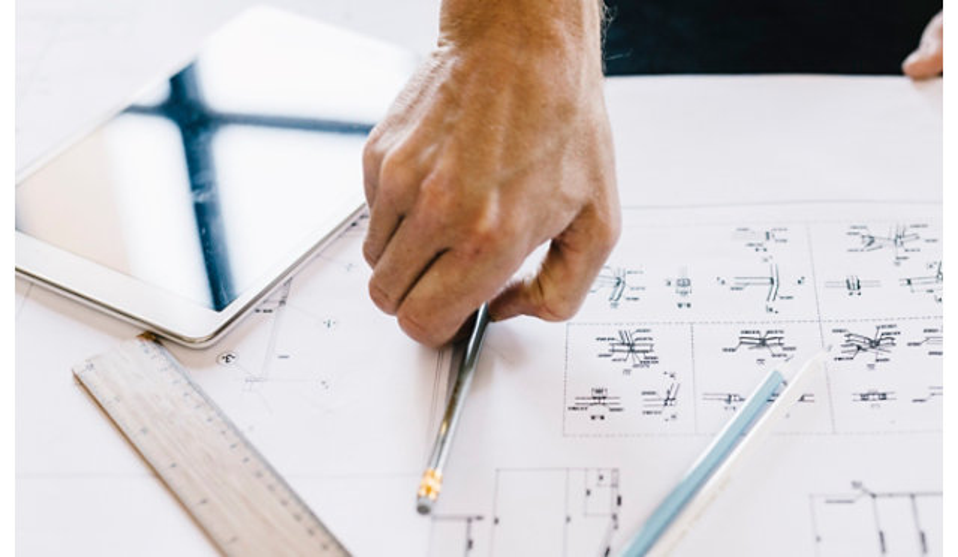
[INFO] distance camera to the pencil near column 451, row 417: 24 inches
